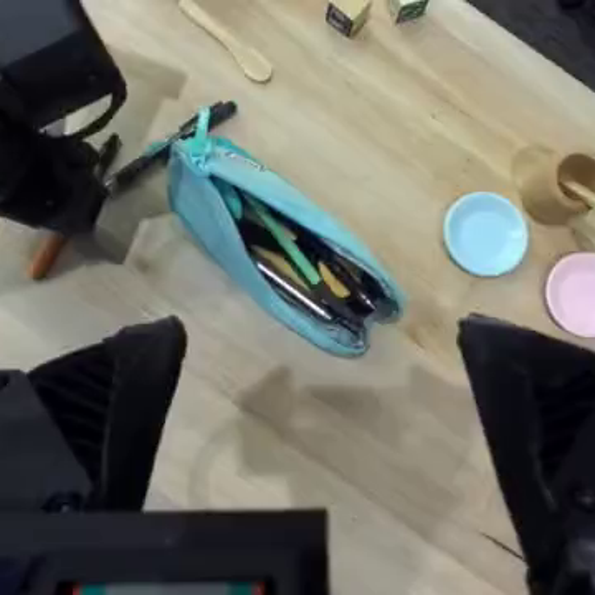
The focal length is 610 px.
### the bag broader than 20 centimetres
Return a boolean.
False

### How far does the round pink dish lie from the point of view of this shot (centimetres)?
Around 56.6 centimetres.

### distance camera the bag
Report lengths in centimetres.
Maybe 51.6 centimetres.

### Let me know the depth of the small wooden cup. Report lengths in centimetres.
It's about 54.3 centimetres away.

